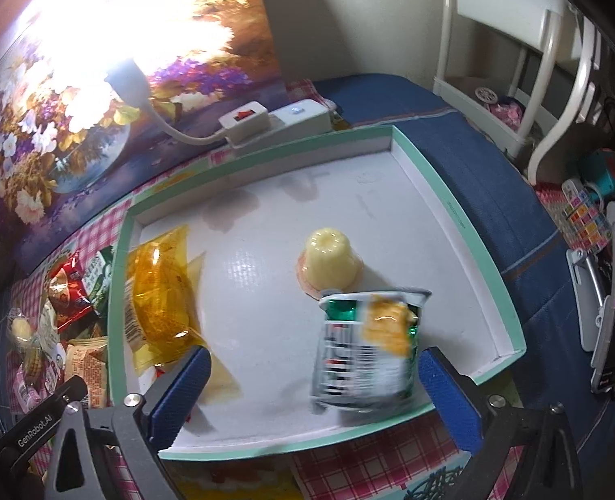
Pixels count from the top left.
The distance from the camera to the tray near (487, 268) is 14.4 centimeters.
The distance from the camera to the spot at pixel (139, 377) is 15.4 centimeters.
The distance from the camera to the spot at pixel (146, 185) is 28.0 centimeters.
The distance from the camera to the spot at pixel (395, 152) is 23.2 centimeters.
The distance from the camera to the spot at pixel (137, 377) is 15.3 centimeters.
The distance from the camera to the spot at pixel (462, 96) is 31.3 centimeters.
